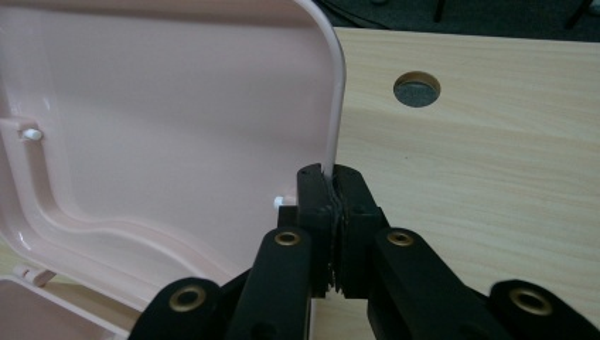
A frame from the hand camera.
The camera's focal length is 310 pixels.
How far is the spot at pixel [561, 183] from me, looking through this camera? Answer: Approximately 0.265m.
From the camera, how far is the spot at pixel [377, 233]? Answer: 0.074m from the camera.
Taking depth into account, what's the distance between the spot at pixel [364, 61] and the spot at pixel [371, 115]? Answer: Estimated: 0.076m.
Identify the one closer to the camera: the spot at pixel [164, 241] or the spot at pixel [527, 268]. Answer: Closer: the spot at pixel [164, 241]
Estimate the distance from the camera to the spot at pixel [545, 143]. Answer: I'd estimate 0.281m.
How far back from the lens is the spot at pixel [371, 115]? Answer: Its depth is about 0.331m.
